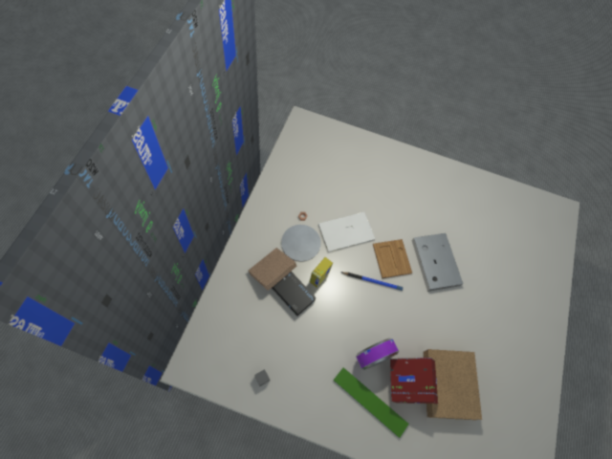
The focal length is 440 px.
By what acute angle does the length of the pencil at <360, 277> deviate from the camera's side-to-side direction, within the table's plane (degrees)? Roughly 15 deg
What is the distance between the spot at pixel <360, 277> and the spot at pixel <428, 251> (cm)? Roughly 17.7 cm
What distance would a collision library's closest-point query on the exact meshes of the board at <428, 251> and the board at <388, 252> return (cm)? Roughly 2.4 cm
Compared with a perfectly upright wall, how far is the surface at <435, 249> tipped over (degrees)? Roughly 90 deg
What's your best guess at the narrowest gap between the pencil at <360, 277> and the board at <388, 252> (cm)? Roughly 0.8 cm
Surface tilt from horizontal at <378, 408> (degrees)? Roughly 1 deg
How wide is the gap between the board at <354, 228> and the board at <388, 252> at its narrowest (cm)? Roughly 0.9 cm
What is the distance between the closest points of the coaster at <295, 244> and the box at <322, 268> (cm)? Roughly 2.9 cm
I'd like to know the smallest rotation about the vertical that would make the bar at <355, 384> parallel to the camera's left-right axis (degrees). Roughly 40 deg
